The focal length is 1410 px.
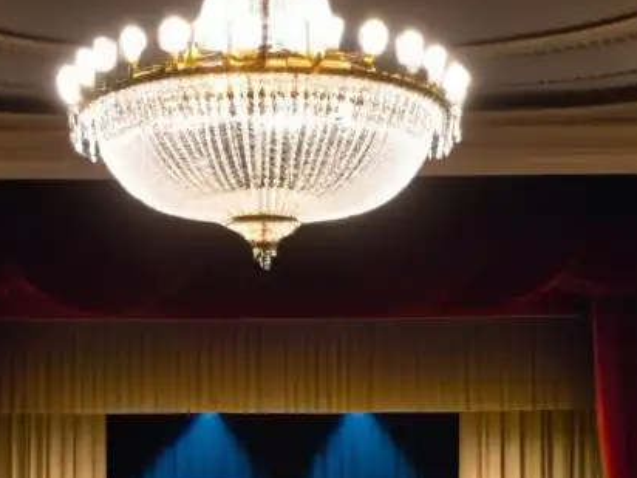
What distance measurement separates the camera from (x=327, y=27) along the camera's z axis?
6.29 meters

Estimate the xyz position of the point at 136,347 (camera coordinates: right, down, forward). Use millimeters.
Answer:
(-2062, 1230, 15950)

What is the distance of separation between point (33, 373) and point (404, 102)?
10.7 metres

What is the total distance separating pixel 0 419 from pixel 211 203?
35.9ft

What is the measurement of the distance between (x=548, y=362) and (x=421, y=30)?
20.3ft

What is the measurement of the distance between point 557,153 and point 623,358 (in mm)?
2921

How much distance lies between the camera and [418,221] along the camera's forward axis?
14142mm

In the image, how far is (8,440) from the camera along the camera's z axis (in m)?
16.6

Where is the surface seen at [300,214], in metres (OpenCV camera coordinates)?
(-0.08, -0.11, 6.46)

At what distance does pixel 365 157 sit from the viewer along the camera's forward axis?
20.6 feet

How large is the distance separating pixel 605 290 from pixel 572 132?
67.8 inches

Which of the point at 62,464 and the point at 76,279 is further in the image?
the point at 62,464

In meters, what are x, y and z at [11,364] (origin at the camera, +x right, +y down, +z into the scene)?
(-3.49, 1.42, 15.95)

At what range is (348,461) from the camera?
1850 cm

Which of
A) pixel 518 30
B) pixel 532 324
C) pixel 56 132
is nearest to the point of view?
pixel 518 30

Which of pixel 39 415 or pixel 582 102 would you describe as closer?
pixel 582 102

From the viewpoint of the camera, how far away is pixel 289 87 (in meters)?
5.87

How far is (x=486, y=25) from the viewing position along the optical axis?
35.2ft

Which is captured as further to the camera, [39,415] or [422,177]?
[39,415]

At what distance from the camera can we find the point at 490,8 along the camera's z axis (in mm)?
10303

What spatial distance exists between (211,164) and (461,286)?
8179 mm

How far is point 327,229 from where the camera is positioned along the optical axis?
14362 mm

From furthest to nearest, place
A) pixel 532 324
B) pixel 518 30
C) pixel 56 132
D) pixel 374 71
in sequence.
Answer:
pixel 532 324 > pixel 56 132 > pixel 518 30 > pixel 374 71
